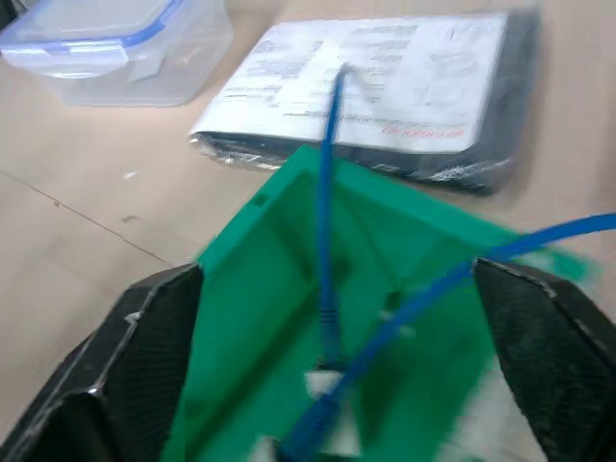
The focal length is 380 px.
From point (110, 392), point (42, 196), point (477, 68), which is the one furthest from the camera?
point (42, 196)

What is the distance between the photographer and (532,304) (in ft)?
0.242

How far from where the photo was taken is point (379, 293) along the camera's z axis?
0.580 feet

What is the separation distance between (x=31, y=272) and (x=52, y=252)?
19 mm

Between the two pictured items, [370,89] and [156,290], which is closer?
[156,290]

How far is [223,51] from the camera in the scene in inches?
13.70

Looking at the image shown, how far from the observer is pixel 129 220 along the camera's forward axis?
0.267m

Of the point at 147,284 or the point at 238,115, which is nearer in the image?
the point at 147,284

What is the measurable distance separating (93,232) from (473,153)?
0.831 feet

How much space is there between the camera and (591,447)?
61mm

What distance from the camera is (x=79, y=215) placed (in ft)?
0.939

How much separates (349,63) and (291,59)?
0.049 m

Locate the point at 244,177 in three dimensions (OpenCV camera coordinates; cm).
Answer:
(-3.9, -3.6, 25.2)

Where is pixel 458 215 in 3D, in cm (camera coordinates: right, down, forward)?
(5.4, -0.6, 13.1)

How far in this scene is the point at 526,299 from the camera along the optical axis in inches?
2.99

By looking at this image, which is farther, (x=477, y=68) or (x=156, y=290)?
(x=477, y=68)

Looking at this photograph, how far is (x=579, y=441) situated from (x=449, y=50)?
0.225 m

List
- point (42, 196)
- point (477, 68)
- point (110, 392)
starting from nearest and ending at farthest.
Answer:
point (110, 392), point (477, 68), point (42, 196)

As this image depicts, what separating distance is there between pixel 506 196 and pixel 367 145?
0.254 feet

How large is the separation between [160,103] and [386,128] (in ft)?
0.704

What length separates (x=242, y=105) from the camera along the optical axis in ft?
0.851

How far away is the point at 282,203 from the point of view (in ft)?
0.510

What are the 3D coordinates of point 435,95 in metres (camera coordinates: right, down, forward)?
(0.073, -0.076, 0.210)
